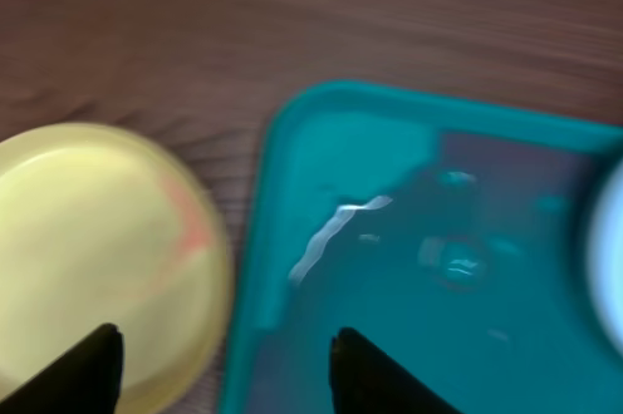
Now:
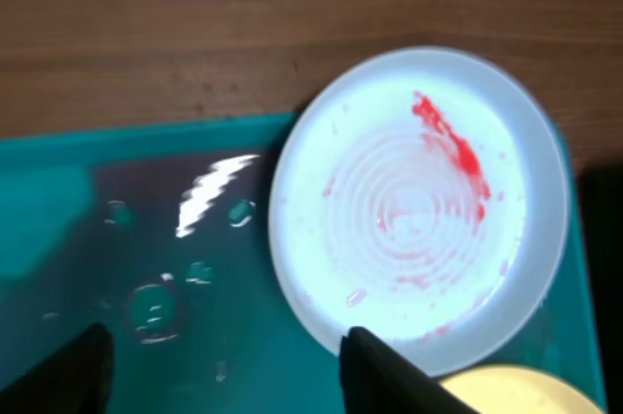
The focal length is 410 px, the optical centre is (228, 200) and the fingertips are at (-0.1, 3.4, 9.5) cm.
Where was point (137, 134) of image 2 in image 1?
[492, 114]
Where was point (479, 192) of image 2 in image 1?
out of view
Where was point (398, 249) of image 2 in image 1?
out of view
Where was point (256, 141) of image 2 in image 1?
[590, 149]
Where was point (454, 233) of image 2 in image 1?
out of view
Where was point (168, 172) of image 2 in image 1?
[500, 153]
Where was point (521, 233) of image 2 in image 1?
out of view
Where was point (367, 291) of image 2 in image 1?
out of view
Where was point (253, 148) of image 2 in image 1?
[580, 154]
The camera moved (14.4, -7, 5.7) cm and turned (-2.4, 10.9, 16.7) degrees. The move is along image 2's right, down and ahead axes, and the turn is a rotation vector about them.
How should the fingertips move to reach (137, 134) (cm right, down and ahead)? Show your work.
Match in image 1: (492, 114)
Lens distortion: small
Corrected for the turn = (492, 114) rotated by (2.4, -10.9, -16.7) degrees = (362, 48)
Disparity in x = 362 - 137 = 225 px
Pixels from centre = 362 - 228 = 134 px
Depth = (focal length · move right - pixels from centre · move ahead) / disparity = (410 · 14.4 - 134 · 5.7) / 225 = (5904 - 763.8) / 225 = 5140.2 / 225 = 22.8 cm
Right of the camera = (x - centre x) · depth / focal length = (137 - 228) · 22.8 / 410 = -5.1 cm
Down from the camera = (y - centre y) · depth / focal length = (134 - 200) · 22.8 / 410 = -3.7 cm
From the fingertips = (right, down, depth) - fingertips = (-5.1, -3.7, 22.8) - (-0.1, 3.4, 9.5) = (-5.0, -7.1, 13.3) cm
Between the fingers? no
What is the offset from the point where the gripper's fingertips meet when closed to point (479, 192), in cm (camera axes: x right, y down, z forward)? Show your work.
Match in image 1: out of view, so can't triangulate
Estimated depth ≈ 25.5 cm
Right of the camera ≈ 15.8 cm
Down from the camera ≈ -0.5 cm
From the fingertips = (right, down, depth) - fingertips = (15.8, -0.5, 25.5) - (-0.1, 3.4, 9.5) = (15.9, -3.9, 16.0) cm
Between the fingers? no
